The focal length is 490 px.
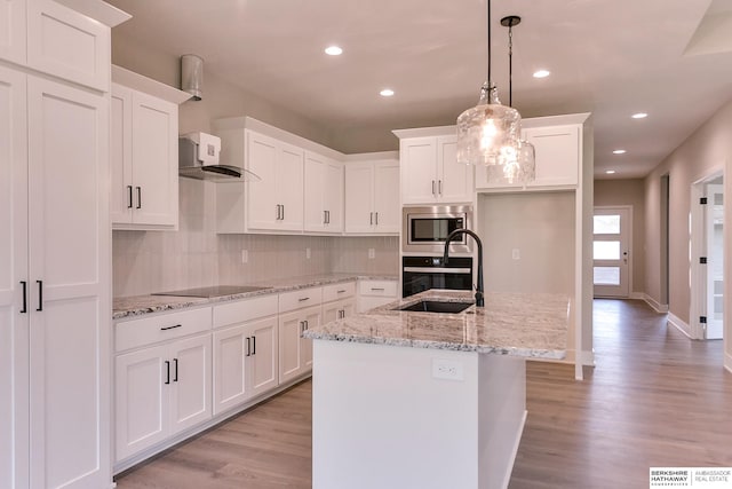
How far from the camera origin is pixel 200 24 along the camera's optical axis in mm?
3143

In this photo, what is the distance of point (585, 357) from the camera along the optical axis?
4949 mm

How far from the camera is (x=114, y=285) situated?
3.13 m

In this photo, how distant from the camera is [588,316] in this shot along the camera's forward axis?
488 cm

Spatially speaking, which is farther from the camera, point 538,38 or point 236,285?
point 236,285

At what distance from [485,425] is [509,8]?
2.34 metres

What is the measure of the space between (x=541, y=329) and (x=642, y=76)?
3124 mm

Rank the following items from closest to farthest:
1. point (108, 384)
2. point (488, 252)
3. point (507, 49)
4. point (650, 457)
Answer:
point (108, 384), point (650, 457), point (507, 49), point (488, 252)

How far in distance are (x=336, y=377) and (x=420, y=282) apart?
297 centimetres

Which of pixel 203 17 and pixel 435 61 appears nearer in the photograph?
pixel 203 17

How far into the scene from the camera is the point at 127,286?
3217 mm

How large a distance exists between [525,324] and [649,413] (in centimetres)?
216

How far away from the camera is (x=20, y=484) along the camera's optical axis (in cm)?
202

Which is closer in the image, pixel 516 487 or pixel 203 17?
pixel 516 487

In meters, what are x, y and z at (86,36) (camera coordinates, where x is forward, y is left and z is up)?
(2.29, 1.31, 0.97)

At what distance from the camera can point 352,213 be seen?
5.45 meters

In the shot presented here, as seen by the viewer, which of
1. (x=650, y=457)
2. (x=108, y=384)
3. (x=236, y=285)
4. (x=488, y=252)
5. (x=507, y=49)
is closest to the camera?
(x=108, y=384)

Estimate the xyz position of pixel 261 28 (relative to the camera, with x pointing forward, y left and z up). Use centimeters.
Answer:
(319, 68, 141)

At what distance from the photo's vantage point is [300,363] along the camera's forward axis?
4.24 meters

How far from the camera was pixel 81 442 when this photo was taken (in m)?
2.28

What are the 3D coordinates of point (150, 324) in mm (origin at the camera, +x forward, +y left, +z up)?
(2727, 1198, -445)

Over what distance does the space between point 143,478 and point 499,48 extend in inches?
137

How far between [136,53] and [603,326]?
22.3 ft
